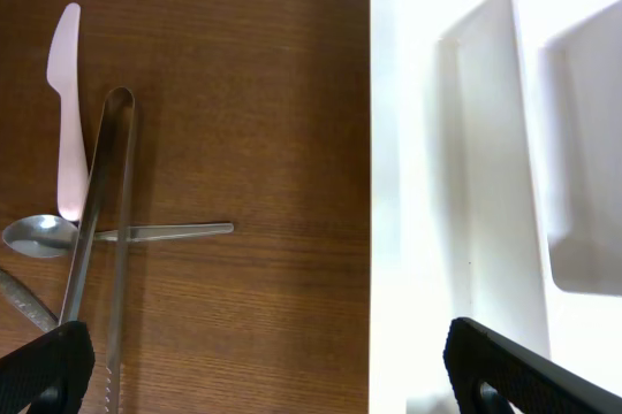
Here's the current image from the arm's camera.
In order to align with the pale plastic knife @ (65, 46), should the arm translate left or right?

Left

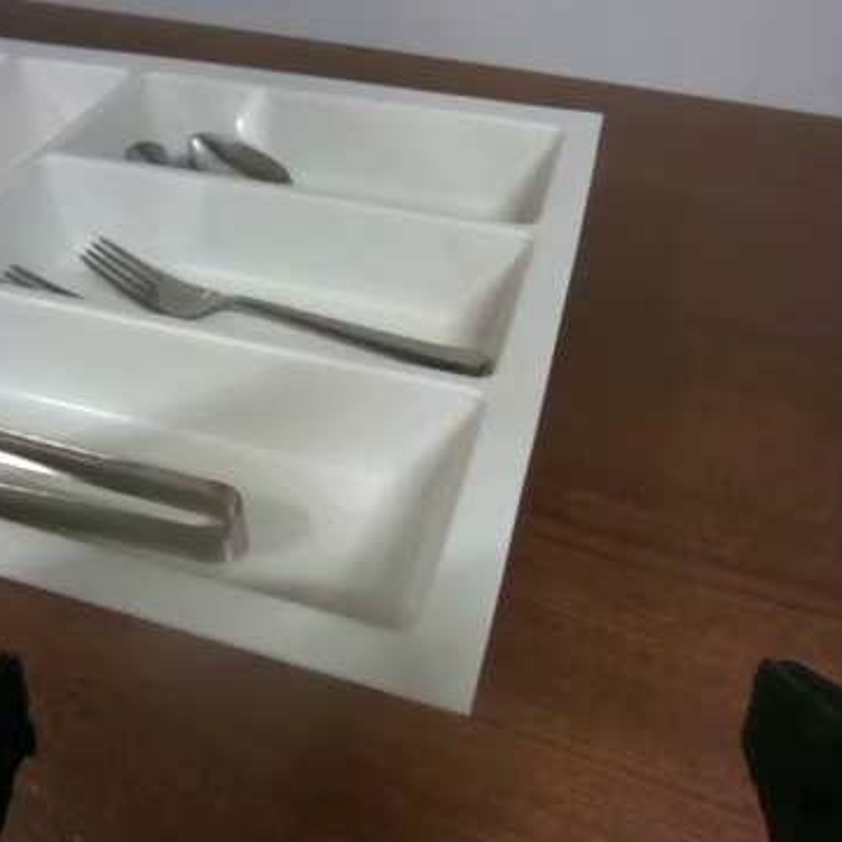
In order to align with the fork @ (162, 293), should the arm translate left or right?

Left

